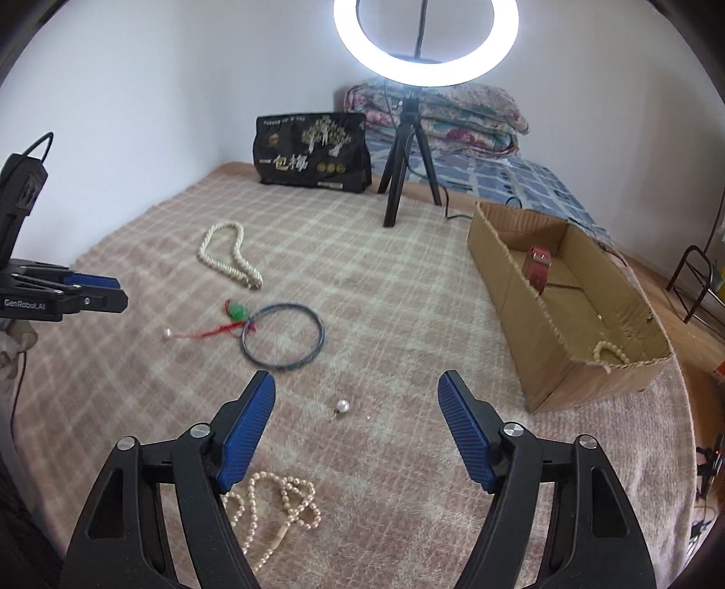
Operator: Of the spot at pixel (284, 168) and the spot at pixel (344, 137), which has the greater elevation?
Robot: Of the spot at pixel (284, 168) and the spot at pixel (344, 137), the spot at pixel (344, 137) is higher.
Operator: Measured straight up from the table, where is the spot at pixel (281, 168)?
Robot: The spot at pixel (281, 168) is 35 mm above the table.
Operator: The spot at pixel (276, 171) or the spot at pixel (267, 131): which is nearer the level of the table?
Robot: The one that's lower is the spot at pixel (276, 171).
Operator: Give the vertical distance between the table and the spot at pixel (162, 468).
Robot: The spot at pixel (162, 468) is 99 mm above the table.
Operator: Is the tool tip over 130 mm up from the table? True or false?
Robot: false
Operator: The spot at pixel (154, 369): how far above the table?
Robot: Measured up from the table, the spot at pixel (154, 369) is at 0 mm.
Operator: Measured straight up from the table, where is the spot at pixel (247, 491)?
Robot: Measured up from the table, the spot at pixel (247, 491) is at 0 mm.
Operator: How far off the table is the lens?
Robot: The camera is 173 mm above the table.
